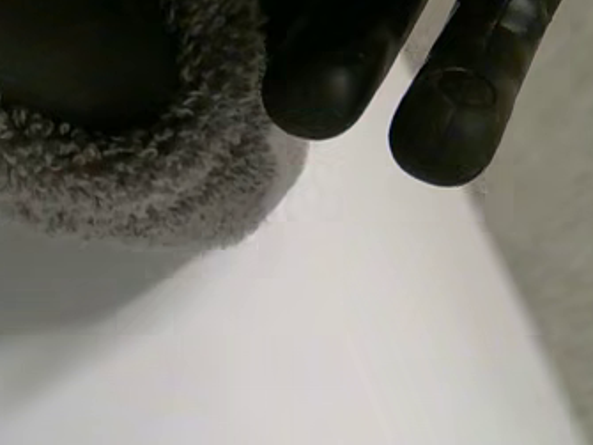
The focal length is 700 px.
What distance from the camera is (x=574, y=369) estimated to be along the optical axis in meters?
0.660

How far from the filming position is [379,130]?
0.501 meters

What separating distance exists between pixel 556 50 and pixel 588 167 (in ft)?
0.335

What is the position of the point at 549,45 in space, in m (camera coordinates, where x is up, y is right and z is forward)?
(0.148, 0.210, 0.597)

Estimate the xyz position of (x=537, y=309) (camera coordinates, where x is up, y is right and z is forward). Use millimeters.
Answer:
(-78, 216, 659)

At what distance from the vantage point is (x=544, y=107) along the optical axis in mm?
614

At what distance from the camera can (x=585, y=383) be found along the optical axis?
2.161ft

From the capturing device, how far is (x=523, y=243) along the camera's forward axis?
0.650 m

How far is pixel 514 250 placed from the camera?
25.81 inches

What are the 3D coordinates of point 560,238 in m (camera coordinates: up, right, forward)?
(-0.013, 0.229, 0.638)

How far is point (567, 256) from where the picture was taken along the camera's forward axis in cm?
63.9

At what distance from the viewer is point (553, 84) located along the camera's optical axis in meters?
0.606

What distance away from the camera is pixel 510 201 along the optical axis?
2.119ft
